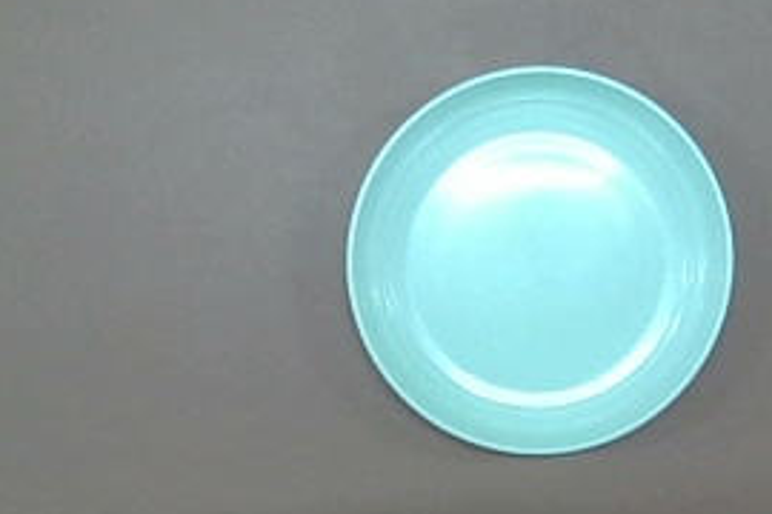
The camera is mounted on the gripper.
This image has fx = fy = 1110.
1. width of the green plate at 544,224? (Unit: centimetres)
Around 19.7 centimetres, I'd say.
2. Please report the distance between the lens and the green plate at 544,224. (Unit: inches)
23.0 inches.
